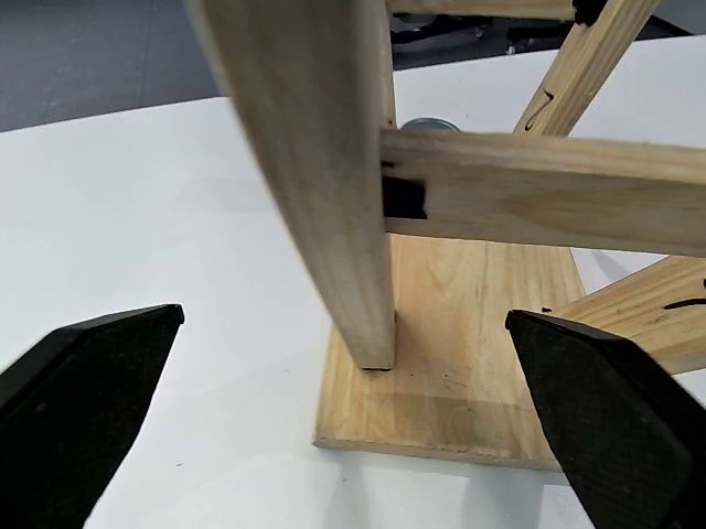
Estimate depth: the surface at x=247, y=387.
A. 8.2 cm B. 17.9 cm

B

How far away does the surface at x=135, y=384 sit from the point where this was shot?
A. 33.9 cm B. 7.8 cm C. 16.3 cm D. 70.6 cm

B

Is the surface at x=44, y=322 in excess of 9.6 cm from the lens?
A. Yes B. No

A

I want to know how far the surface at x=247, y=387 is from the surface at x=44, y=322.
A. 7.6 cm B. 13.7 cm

B

